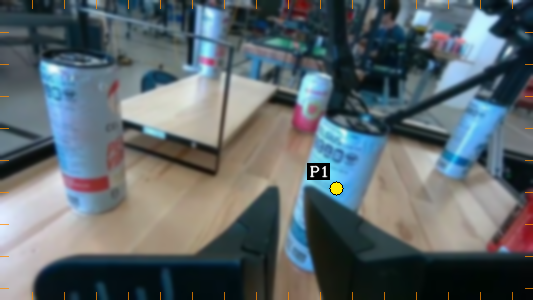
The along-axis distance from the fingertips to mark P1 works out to 10.1 cm.
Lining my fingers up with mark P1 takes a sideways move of 4.5 cm right.
